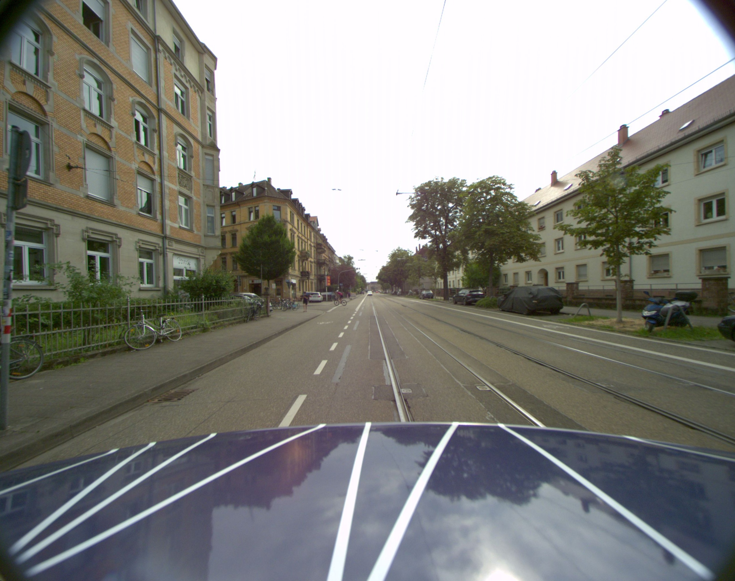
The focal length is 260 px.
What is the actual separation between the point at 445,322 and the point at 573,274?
2059 centimetres

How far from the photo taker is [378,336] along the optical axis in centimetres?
938

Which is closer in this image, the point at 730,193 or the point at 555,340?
the point at 555,340

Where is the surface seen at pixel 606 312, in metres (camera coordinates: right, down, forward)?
(13.42, 1.06, 14.55)

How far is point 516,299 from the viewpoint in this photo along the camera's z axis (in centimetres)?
1590

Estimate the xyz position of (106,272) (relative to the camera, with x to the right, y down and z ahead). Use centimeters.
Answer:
(-1271, -102, 1250)

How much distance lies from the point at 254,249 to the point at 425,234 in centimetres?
1821

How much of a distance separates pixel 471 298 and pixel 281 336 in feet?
60.2

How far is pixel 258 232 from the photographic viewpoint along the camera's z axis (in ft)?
77.5

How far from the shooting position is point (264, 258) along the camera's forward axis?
26103 mm

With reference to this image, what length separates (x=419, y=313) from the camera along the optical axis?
18.1 metres

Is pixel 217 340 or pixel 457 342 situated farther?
pixel 217 340

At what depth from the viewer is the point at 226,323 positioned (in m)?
11.5

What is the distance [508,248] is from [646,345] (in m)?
14.6

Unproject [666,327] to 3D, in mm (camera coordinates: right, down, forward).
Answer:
(9476, 1079, 8227)

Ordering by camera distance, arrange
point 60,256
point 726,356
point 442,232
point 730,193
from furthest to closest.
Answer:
point 442,232
point 730,193
point 60,256
point 726,356

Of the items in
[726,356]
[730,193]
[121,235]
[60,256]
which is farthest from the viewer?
[730,193]

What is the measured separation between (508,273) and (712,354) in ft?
107

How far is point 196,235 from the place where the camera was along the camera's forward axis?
18139 millimetres

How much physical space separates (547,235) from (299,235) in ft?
118

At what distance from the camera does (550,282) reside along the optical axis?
28298 mm

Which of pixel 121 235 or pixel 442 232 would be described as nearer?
pixel 121 235

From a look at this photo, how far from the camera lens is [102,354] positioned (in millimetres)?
6450
